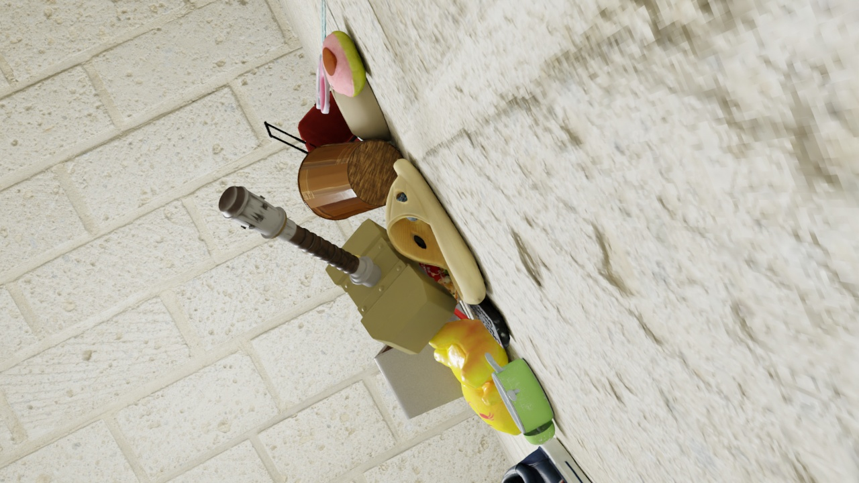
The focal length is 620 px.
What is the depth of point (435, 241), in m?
0.765
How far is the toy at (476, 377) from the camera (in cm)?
88.8
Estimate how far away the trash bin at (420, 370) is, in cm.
109.2
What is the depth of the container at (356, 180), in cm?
98.5
